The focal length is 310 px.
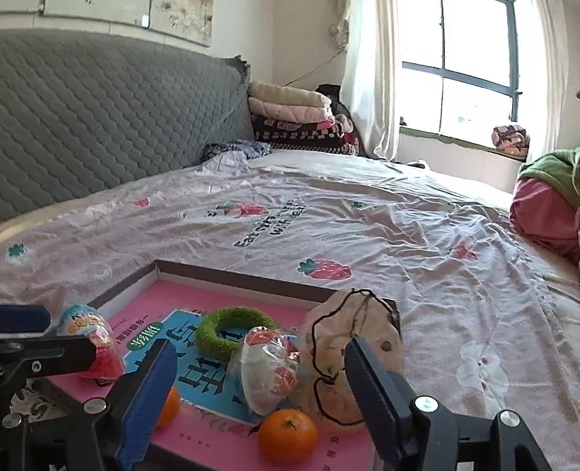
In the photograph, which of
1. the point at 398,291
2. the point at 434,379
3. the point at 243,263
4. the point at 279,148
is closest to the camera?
the point at 434,379

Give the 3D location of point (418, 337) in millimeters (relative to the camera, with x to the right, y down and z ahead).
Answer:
(140, 106, 299)

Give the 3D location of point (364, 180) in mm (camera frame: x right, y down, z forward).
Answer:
(271, -200, 1086)

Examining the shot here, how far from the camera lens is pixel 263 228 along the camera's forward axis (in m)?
0.55

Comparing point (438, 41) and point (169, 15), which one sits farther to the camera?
point (438, 41)

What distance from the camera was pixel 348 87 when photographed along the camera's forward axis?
2386 mm

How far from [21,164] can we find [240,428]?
815mm

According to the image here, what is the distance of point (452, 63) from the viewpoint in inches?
104.25

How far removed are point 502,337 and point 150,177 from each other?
1.13 meters

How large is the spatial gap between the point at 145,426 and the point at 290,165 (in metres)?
1.23

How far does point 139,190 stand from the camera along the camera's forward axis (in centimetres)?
73.1

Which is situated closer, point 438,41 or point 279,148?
point 279,148

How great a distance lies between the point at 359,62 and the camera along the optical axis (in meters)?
2.26

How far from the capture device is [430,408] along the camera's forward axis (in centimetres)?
6.9

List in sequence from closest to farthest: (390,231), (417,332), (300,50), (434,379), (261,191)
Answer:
1. (434,379)
2. (417,332)
3. (390,231)
4. (261,191)
5. (300,50)

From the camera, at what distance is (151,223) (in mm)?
525

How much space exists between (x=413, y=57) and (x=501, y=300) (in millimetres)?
3319

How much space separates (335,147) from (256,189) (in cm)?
122.5

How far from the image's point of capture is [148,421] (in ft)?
0.24

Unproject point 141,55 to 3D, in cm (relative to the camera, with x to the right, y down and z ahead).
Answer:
(-54.5, -71.1, 93.9)

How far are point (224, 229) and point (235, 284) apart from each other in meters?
0.20

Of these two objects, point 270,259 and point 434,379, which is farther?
point 270,259

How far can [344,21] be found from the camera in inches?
86.70
